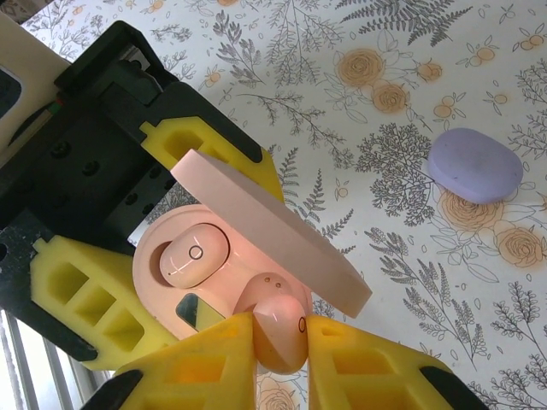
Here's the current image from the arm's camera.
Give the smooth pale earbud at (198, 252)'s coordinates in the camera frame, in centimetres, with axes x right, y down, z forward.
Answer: (-2.2, 1.4, 9.6)
